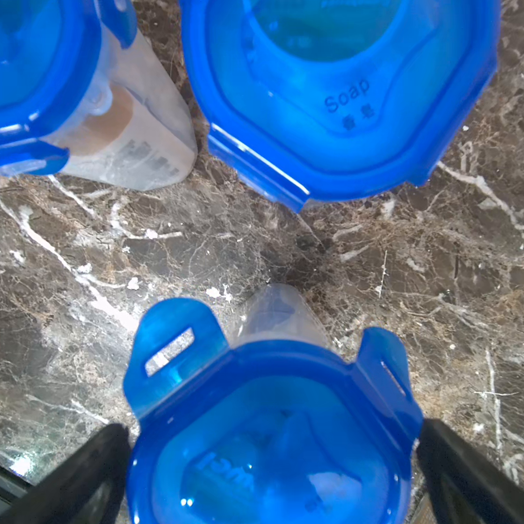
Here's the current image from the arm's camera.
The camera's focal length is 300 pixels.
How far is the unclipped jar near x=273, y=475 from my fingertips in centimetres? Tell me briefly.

Around 1.1 cm to the unclipped jar near x=273, y=475.

